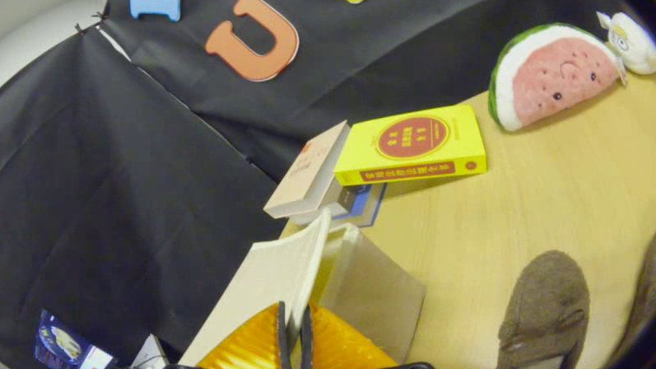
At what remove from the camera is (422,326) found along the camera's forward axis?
25.3 cm

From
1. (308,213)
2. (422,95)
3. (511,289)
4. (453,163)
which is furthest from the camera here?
(422,95)

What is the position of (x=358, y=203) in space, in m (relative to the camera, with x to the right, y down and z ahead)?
(0.058, 0.042, 0.502)

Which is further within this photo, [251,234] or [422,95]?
[251,234]

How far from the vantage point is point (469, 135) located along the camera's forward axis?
0.400 metres

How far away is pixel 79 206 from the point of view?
2.261 feet

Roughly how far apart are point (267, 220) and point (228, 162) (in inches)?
13.07

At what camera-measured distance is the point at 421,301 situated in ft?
0.910

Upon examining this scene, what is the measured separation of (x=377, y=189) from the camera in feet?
1.718

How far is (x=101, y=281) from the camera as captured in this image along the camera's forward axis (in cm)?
66.6

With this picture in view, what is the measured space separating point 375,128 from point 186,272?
91.8 cm

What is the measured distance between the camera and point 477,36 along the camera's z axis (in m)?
0.484

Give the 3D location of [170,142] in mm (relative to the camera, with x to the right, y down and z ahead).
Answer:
(-661, -206, 971)

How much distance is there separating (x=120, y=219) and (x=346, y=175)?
3.012 ft

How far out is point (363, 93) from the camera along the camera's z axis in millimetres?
739

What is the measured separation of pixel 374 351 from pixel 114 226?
43.26 inches

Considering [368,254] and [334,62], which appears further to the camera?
[334,62]

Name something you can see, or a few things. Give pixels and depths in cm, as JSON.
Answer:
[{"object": "wooden table", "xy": [509, 213], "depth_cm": 29.4}]
